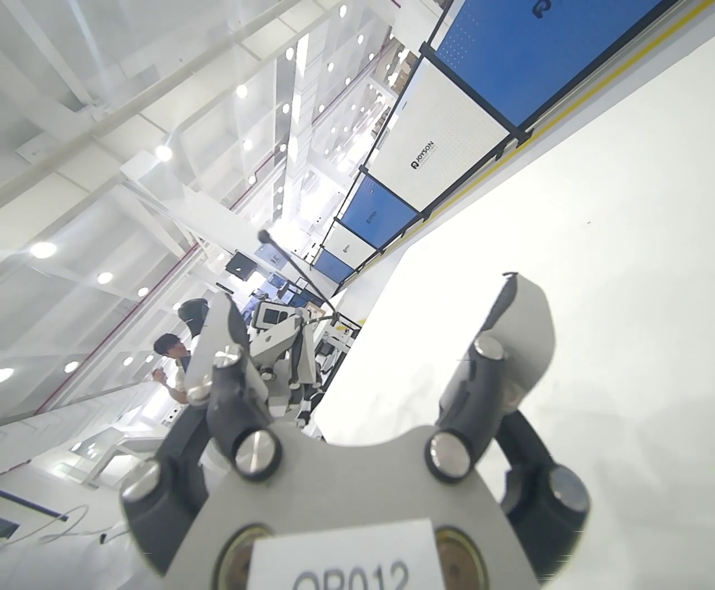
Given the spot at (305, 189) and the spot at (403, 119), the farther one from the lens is the spot at (305, 189).
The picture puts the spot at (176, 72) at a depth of 2.98 m.
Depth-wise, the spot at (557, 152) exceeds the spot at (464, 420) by 0.33 m.
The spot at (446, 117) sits 2.27 m from the camera.
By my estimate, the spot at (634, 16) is 1.38 m from the camera.
